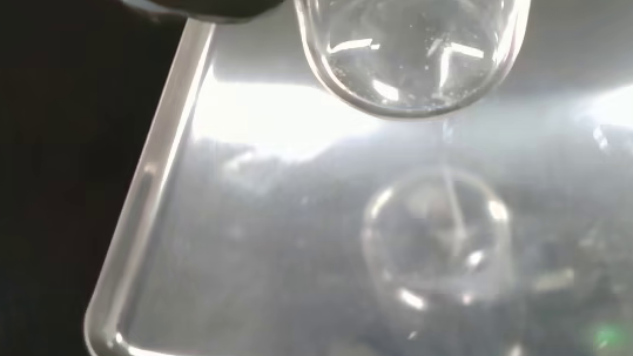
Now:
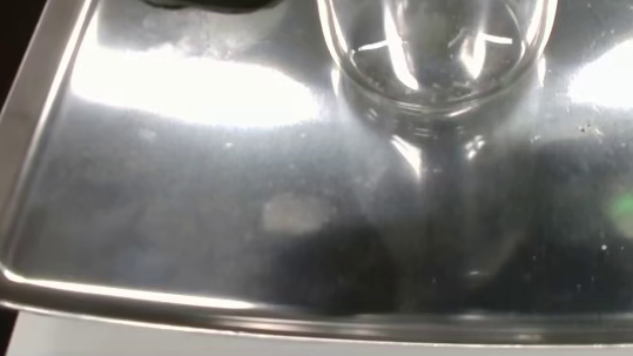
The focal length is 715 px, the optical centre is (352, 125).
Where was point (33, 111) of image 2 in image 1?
[142, 210]
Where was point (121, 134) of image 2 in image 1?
[211, 232]
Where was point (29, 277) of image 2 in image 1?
[143, 352]
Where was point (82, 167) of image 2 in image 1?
[181, 260]
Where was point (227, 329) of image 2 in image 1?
out of view
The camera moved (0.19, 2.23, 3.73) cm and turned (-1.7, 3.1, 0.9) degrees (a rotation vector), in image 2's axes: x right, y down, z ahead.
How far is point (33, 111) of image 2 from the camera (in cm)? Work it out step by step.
Same point in image 1: (142, 210)
Lens distortion: small
Without the rotation = (142, 210) rotated by (1.7, -3.1, -0.9) degrees = (101, 193)
Parallax in y = 193 - 111 = 82 px
Pixels from centre = 193 - 125 = 68 px
Depth = (focal length × move down - pixels from centre × move ahead) / parallax = (715 × 2.23 - 68 × 3.73) / 82 = (1594.45 - 253.64) / 82 = 1340.81 / 82 = 16.4 cm
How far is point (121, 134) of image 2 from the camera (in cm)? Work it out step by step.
Same point in image 1: (211, 232)
Lens distortion: small
Without the rotation = (211, 232) rotated by (1.7, -3.1, -0.9) degrees = (173, 214)
Parallax in y = 214 - 134 = 80 px
Pixels from centre = 214 - 125 = 89 px
Depth = (focal length × move down - pixels from centre × move ahead) / parallax = (715 × 2.23 - 89 × 3.73) / 80 = (1594.45 - 331.97) / 80 = 1262.48 / 80 = 15.8 cm
